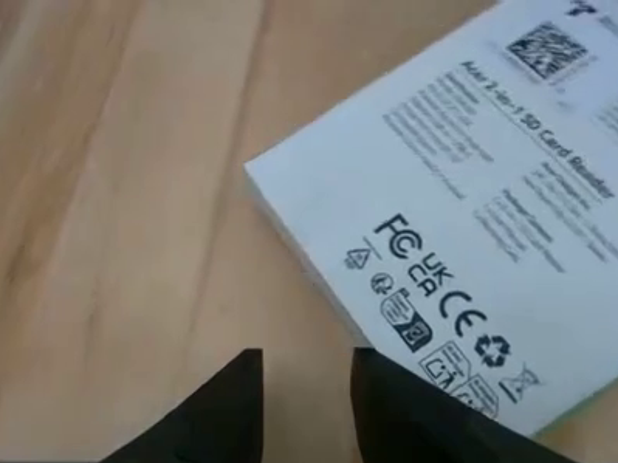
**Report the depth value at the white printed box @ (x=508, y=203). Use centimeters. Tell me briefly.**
The depth at the white printed box @ (x=508, y=203) is 11.3 cm.

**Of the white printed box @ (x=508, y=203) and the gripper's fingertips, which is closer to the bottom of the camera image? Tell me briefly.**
The gripper's fingertips are closer to the bottom edge than the white printed box @ (x=508, y=203).

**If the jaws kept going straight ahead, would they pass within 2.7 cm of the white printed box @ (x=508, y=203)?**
nope

